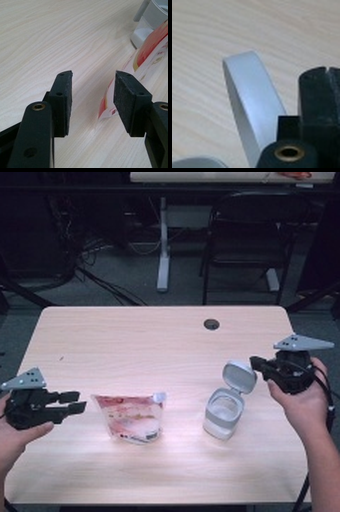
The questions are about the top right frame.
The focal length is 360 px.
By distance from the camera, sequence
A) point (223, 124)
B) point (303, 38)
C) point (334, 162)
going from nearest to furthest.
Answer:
point (334, 162)
point (223, 124)
point (303, 38)

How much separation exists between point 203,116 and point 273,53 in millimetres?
99

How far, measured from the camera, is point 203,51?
0.384 m

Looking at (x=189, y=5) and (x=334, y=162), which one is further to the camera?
(x=189, y=5)

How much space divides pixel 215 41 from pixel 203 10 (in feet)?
0.181

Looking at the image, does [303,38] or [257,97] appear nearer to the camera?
[257,97]

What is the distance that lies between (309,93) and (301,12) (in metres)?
0.327

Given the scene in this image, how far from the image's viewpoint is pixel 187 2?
1.435ft

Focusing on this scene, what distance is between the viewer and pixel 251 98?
92 mm

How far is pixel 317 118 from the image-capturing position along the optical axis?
82mm

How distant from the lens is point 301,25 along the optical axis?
1.287 feet

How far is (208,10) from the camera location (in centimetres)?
42.3

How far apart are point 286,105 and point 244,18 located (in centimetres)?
12.9

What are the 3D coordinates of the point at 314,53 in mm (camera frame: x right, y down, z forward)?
(62, -32, 365)

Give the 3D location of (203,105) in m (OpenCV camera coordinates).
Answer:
(-0.048, 0.020, 0.341)

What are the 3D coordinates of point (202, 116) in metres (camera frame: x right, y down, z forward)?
(-0.048, 0.030, 0.334)

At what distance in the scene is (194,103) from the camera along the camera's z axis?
0.343 meters

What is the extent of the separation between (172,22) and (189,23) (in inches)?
0.77

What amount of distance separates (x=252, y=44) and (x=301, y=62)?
0.191 ft

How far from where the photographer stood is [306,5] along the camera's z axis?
0.412m

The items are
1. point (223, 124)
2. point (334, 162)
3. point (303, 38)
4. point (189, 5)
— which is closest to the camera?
point (334, 162)

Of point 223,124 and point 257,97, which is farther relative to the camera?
point 223,124

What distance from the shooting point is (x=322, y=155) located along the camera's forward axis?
8.0 cm
